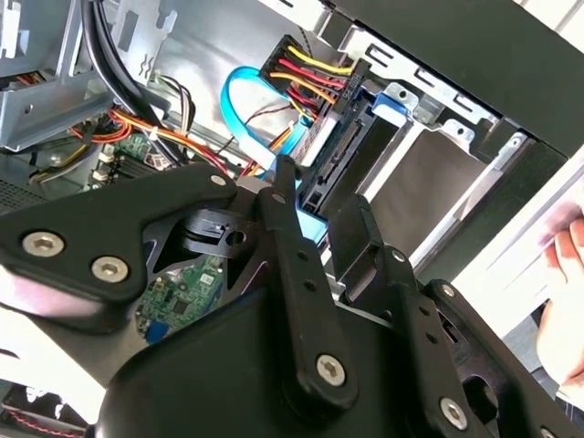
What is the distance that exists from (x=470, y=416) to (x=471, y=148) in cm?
14.4

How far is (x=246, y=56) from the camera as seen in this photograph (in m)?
0.309

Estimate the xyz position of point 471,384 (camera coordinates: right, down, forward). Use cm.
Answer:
(5.0, 4.7, 10.0)

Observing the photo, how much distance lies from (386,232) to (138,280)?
0.252m

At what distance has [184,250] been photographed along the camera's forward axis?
0.108 metres

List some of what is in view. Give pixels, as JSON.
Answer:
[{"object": "blue data cable", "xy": [227, 103]}]

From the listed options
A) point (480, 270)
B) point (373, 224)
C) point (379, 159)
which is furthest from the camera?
point (480, 270)

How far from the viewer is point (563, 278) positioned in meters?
0.374

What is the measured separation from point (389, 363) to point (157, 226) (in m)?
0.062

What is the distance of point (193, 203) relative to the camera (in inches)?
3.80

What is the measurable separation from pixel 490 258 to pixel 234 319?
0.408m

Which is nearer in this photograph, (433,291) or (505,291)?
(433,291)

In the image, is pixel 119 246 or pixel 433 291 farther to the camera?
pixel 433 291

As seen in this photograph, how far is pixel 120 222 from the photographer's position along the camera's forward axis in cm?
7.7

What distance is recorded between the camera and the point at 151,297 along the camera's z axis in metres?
0.418

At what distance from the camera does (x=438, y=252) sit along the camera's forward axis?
0.196 meters

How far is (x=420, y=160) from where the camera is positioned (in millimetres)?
293

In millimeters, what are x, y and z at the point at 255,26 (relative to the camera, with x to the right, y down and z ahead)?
(-30, -158, 297)
